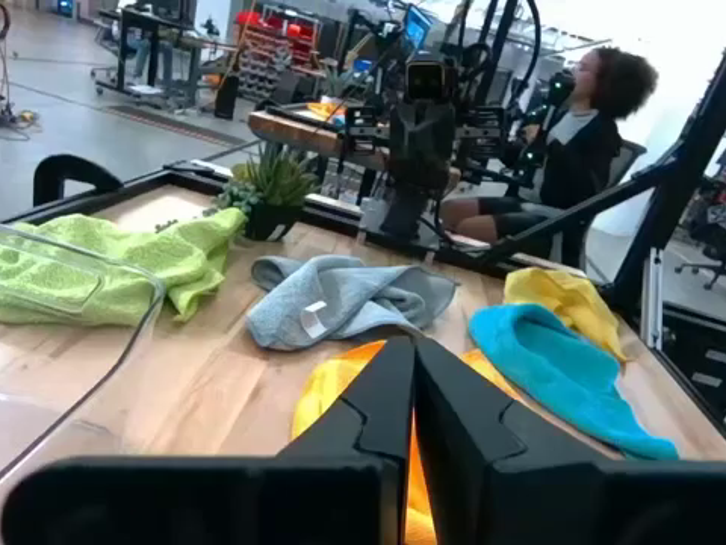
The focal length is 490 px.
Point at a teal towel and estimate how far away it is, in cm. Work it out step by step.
Location: (551, 362)
Endpoints: (481, 310), (676, 453)
Apparent size = √((676 − 481)² + (453 − 310)²) = 242 px
True size ≈ 23.2 cm
Distance from the camera = focal length × true size ÷ apparent size = 490 × 23.2 ÷ 242 = 47.0 cm
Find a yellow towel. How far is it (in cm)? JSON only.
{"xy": [558, 289], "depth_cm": 63.7}
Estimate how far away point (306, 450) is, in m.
0.06
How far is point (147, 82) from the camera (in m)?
5.14
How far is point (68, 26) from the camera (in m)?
5.12
